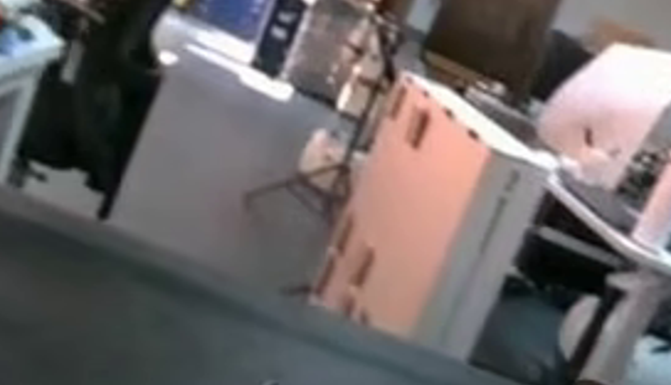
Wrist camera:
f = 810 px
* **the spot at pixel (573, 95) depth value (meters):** 3.01
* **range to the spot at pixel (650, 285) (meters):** 1.51
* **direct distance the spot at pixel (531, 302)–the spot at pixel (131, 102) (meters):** 2.34
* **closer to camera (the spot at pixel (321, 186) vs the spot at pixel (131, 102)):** spot at pixel (131, 102)
